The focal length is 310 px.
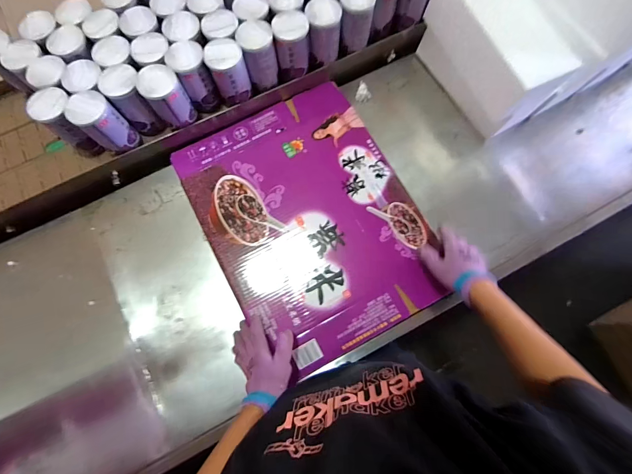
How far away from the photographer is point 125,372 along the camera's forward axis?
21.45 inches

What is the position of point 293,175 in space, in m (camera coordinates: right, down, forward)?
(-0.044, -0.120, 0.613)

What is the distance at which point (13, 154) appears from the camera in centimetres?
60.3

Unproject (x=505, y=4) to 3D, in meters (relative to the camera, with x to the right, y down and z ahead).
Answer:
(0.319, -0.391, 0.525)

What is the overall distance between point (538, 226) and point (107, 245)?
0.83 meters

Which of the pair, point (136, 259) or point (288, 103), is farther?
point (288, 103)

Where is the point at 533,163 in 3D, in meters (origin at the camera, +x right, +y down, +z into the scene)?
(0.438, -0.148, 0.629)

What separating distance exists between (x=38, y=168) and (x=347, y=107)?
61.6cm

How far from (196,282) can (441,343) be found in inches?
37.72

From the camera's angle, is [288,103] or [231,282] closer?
[231,282]

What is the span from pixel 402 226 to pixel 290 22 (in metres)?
0.41

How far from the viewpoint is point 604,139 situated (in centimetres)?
66.2

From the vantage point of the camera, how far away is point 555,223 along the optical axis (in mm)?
605

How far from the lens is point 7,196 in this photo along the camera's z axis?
22.99 inches

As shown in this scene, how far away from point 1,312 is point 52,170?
0.27 m

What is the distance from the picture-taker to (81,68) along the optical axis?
523 mm

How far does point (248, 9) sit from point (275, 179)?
299mm

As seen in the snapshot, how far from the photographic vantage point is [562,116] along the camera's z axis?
687 mm

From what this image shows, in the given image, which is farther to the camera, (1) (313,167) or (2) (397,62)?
(2) (397,62)

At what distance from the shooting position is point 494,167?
2.087 feet

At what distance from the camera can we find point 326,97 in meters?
0.65
